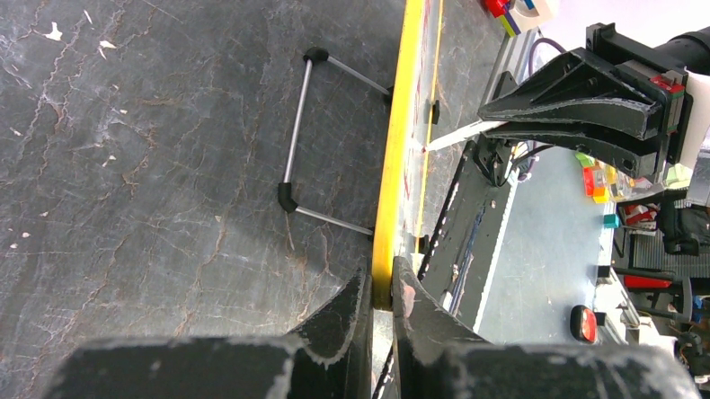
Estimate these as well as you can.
gripper pushed 40 millimetres where it points... still short of the board at (405, 157)?
No
